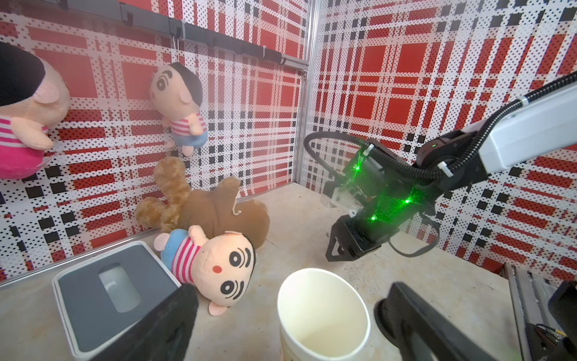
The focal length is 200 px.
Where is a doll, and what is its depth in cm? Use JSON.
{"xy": [175, 87], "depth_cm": 41.4}
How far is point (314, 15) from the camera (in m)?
0.77
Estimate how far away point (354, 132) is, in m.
0.78
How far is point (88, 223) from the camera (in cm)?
47.8
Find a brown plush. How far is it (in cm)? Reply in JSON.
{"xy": [205, 208], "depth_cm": 43.0}
